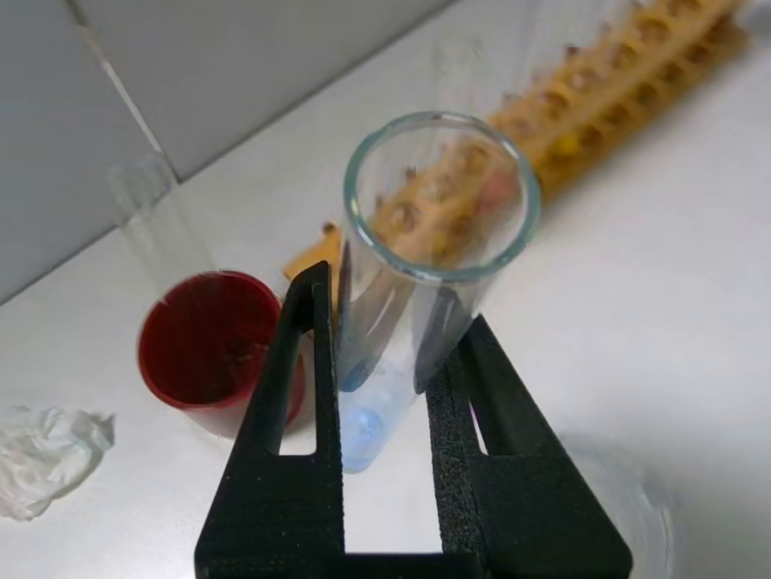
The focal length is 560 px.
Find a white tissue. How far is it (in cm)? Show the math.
Position in the image: (57, 439)
Endpoints: (47, 409), (50, 502)
Size in the image = √((50 - 47)² + (502 - 409)²) = 93 px
Real size ≈ 6.1 cm
Distance from the camera = focal length · real size / size in the image = 560 · 6.1 / 93 = 36.7 cm
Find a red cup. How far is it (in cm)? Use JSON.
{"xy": [208, 328], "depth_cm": 34.8}
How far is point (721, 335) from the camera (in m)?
0.344
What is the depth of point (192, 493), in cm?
35.8
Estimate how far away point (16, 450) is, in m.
0.368
